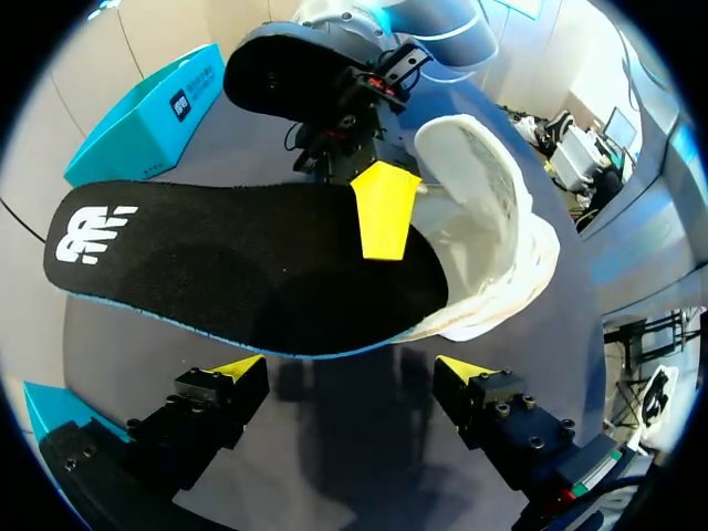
Tell me the distance from the viewpoint to the insole seen at (222, 271). Measure in cm.
=> 7.1 centimetres
For this image, determine the depth of the spot at (527, 136). Measure in cm.
=> 144.4 centimetres
what depth is the spot at (294, 246) at
Measure in cm.
=> 8.6 centimetres
Need depth of the spot at (414, 247) from the camera. Measure in cm.
=> 12.3 centimetres
Estimate the distance that separates the insole seen at (222, 271) and the spot at (527, 136). Measure in cm.
=> 249.8 centimetres
So how far away from us is the spot at (284, 217) in this picture (cm)?
=> 8.7 centimetres
What distance is the spot at (344, 335) from the camera at (cm)?
=> 9.1 centimetres
